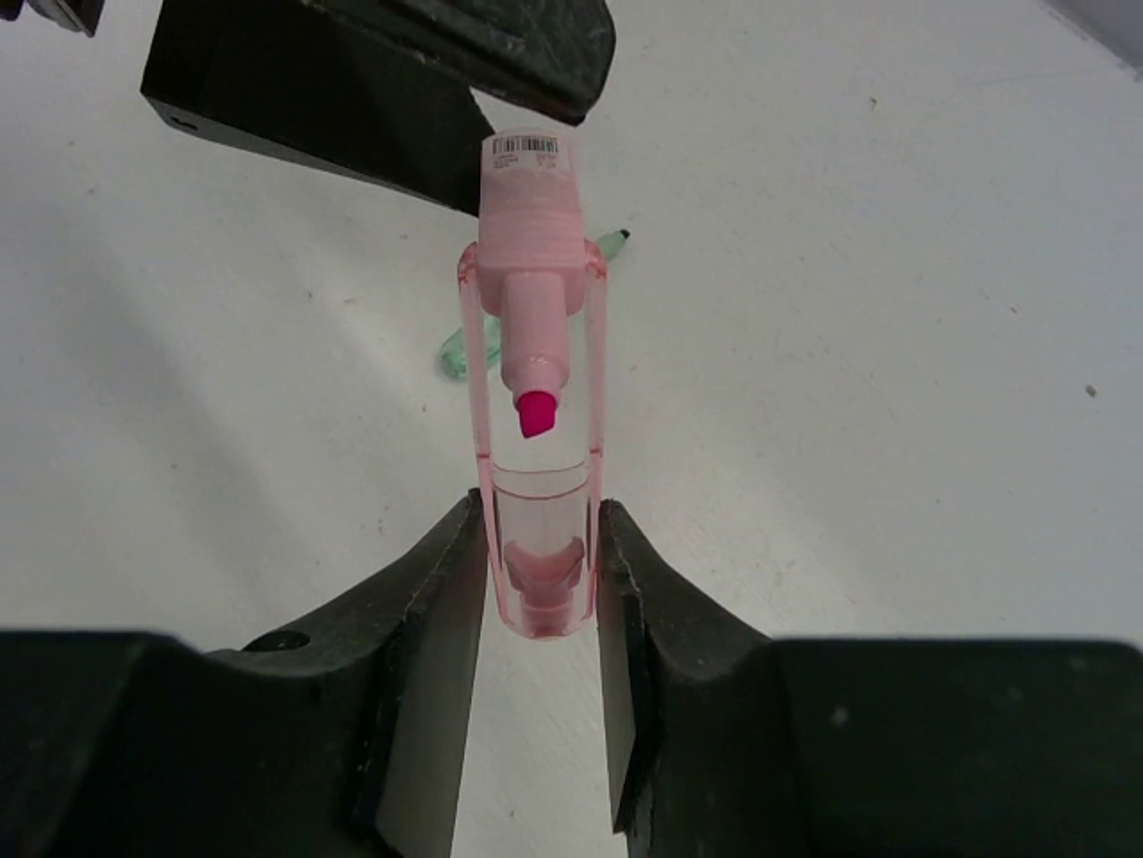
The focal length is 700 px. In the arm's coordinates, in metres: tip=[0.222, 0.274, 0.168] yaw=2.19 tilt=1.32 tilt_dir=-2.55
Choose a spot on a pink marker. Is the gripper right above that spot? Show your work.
Pink marker: pixel (533, 272)
Going straight down, the gripper lands at: (542, 517)
Offset right in the picture ≈ -0.005 m
Offset up in the picture ≈ 0.026 m
Picture right, in the arm's axes = (cos(yaw), sin(yaw)) = (cos(2.19), sin(2.19)) = (-0.580, 0.814)
Picture up, in the arm's axes = (-sin(yaw), cos(yaw)) = (-0.814, -0.580)
Move = offset right * picture right + offset up * picture up = -0.005 * (-0.580, 0.814) + 0.026 * (-0.814, -0.580) = (-0.018, -0.019) m
New position = tip + move = (0.222, 0.274) + (-0.018, -0.019) = (0.204, 0.255) m
Distance to move = sqrt((-0.018)^2 + (-0.019)^2) = 0.026 m
Lined up (within 0.02 m)? 0.026 >= 0.02, so no
